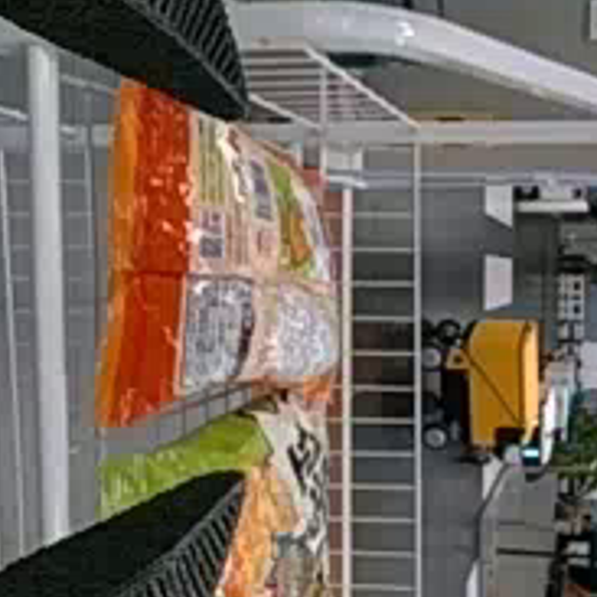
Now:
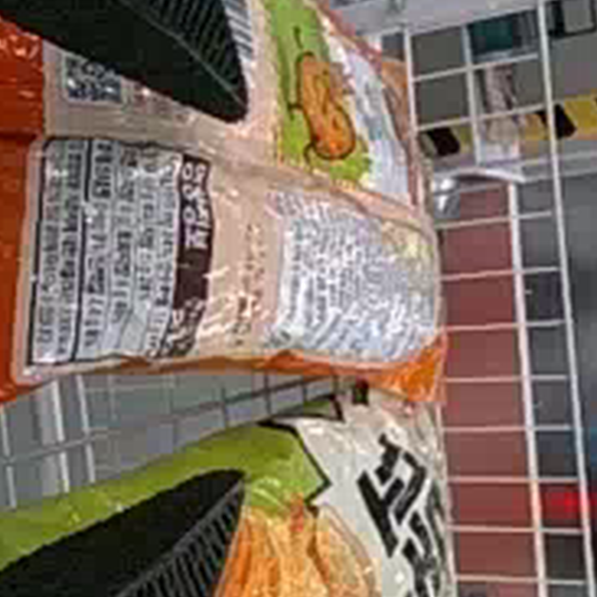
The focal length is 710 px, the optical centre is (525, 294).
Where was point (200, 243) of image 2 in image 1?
[249, 325]
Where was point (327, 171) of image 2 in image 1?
[296, 272]
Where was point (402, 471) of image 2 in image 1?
[309, 445]
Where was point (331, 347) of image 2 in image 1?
[291, 371]
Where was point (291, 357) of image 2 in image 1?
[269, 376]
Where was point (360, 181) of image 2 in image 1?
[309, 274]
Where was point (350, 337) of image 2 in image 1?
[300, 365]
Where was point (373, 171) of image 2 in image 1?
[315, 266]
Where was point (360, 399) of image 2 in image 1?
[283, 398]
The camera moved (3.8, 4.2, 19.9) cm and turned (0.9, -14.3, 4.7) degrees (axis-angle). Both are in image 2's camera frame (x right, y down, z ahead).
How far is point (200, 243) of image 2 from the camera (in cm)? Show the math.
Match in image 1: (249, 325)
Lens distortion: small
With the camera's turn undone = (249, 325) rotated by (-0.9, 14.3, -4.7) degrees = (442, 348)
Parallax in x = 442 - 200 = 242 px
Pixels from centre = 442 - 525 = -83 px
Depth = (focal length · move right - pixels from centre · move ahead) / parallax = (710 · 3.8 - (-83) · 19.9) / 242 = (2698 - (-1651.7)) / 242 = 4349.7 / 242 = 18.0 cm
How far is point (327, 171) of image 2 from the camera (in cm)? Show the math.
Match in image 1: (296, 272)
Lens distortion: small
With the camera's turn undone = (296, 272) rotated by (-0.9, 14.3, -4.7) degrees = (480, 295)
Parallax in x = 480 - 327 = 153 px
Pixels from centre = 480 - 525 = -45 px
Depth = (focal length · move right - pixels from centre · move ahead) / parallax = (710 · 3.8 - (-45) · 19.9) / 153 = (2698 - (-895.5)) / 153 = 3593.5 / 153 = 23.5 cm
